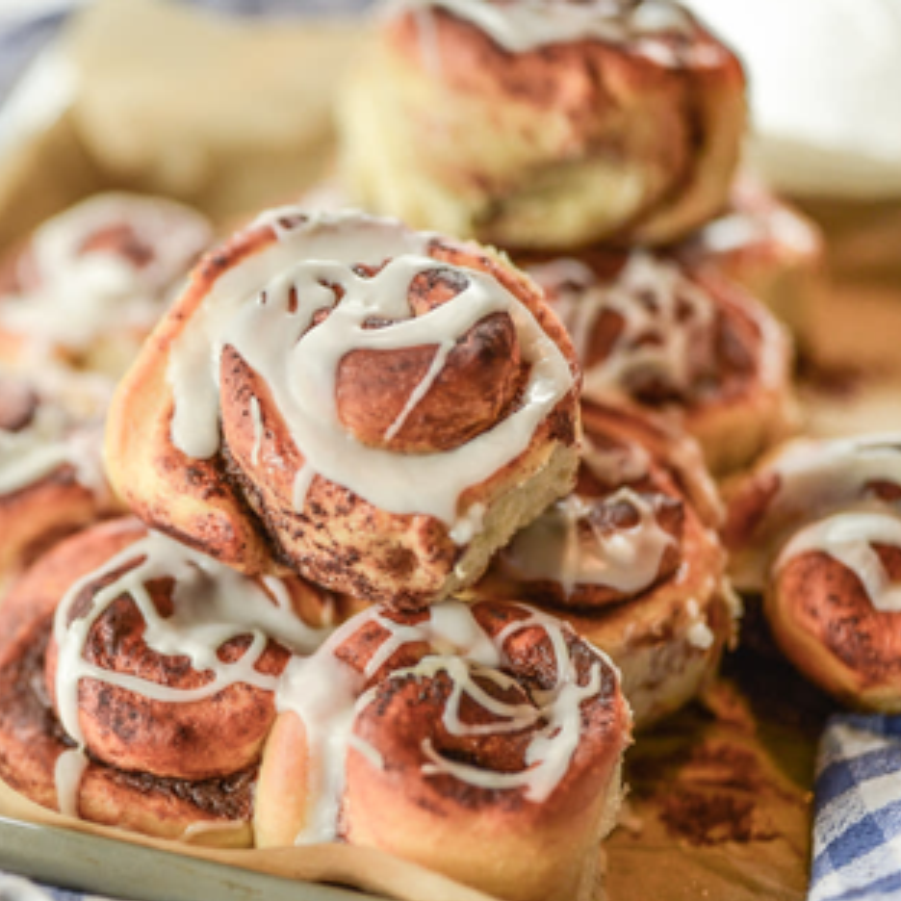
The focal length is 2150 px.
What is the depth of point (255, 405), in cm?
34.8
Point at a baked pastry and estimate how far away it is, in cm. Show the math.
Position in the image: (350, 405)
Opposite edges: (114, 411), (576, 405)
Size in the image = √((576 − 114)² + (411 − 405)²) = 462 px
Actual size ≈ 7.5 cm
Depth = focal length × actual size ÷ size in the image = 2150 × 7.5 ÷ 462 = 34.9 cm
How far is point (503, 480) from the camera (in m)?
0.344
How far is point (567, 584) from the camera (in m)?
0.378
